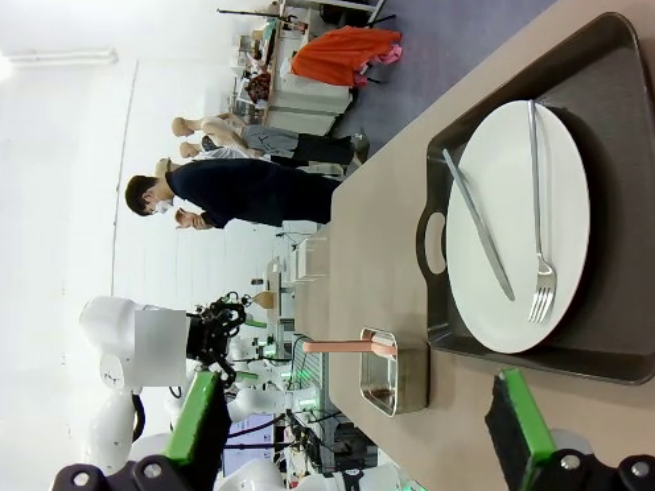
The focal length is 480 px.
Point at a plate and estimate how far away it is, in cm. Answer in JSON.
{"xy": [494, 164], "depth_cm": 52.1}
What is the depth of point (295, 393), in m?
2.346
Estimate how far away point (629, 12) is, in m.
0.332
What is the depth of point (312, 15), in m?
3.691
